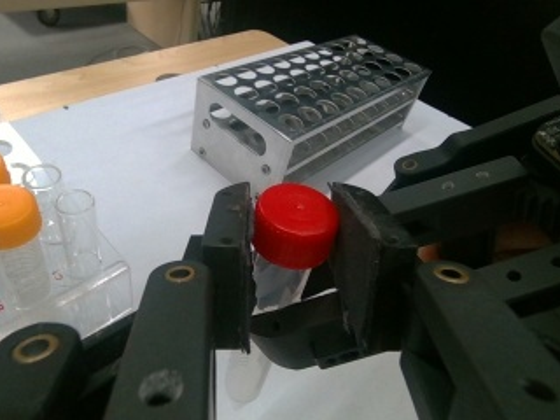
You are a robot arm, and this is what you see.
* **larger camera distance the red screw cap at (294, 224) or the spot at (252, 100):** The spot at (252, 100)
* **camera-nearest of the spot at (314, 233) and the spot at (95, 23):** The spot at (314, 233)
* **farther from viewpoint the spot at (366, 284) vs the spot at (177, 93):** The spot at (177, 93)
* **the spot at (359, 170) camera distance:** 38.9 cm
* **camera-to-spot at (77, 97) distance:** 40.4 cm
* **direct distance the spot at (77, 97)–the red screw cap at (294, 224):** 40.8 cm
